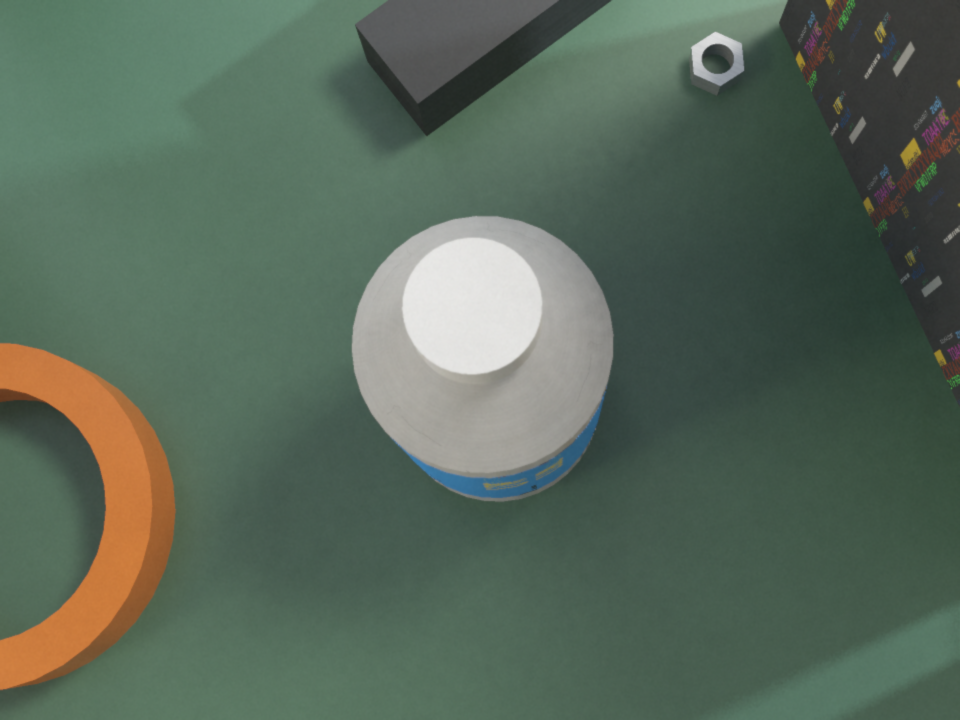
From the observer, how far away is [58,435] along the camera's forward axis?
0.414 metres

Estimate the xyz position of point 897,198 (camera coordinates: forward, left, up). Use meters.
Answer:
(0.383, -0.123, 0.048)

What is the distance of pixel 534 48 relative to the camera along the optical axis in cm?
42.1

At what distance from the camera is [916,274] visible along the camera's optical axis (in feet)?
1.284

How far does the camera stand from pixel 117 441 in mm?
388

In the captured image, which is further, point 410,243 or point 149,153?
point 149,153

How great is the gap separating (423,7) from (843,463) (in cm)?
19.2

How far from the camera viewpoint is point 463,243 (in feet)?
0.921

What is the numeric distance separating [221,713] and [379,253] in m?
0.152

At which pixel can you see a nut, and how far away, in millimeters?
(721, 49), 420 millimeters

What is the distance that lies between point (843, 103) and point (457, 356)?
0.184m

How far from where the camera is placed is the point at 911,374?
40.2 cm

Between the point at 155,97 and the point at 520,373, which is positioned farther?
the point at 155,97

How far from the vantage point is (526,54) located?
16.59 inches

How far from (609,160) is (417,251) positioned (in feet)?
0.416

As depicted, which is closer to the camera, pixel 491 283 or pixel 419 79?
pixel 491 283

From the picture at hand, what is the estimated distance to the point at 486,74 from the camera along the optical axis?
413 millimetres

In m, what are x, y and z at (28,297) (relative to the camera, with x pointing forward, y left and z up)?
(0.423, 0.147, 0.020)
